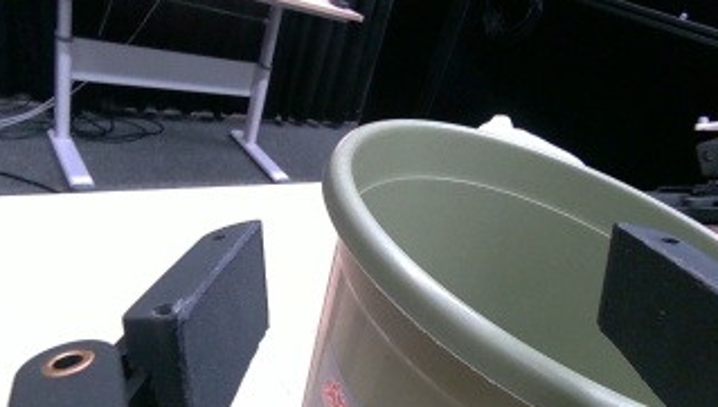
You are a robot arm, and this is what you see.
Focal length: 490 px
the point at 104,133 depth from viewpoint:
2.09m.
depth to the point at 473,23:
1.78m.
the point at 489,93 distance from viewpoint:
1.74m.
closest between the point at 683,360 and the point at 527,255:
The point at 683,360.
